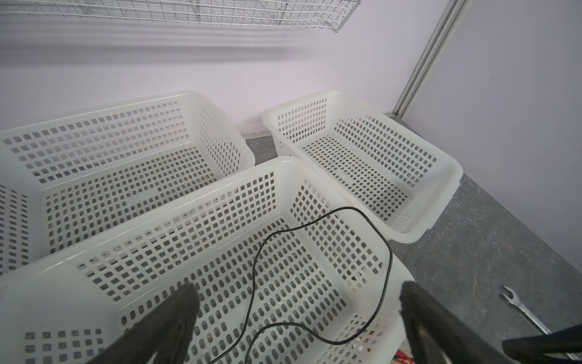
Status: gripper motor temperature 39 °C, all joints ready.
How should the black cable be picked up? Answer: Grip it gently and lift slowly, avoiding snags.
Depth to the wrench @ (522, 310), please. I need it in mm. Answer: 344
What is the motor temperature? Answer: 39 °C
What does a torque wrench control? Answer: How tightly a fastener is turned.
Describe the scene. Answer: White perforated plastic baskets sit on a grey surface near pale walls, with a wire rack above. A thin black cable loops across the nearest basket. A metal wrench lies on the right, and dark gripper parts show along the bottom edge.
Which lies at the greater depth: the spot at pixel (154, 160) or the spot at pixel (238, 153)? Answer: spot at pixel (154, 160)
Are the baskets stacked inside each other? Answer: No, the baskets are sitting separately.
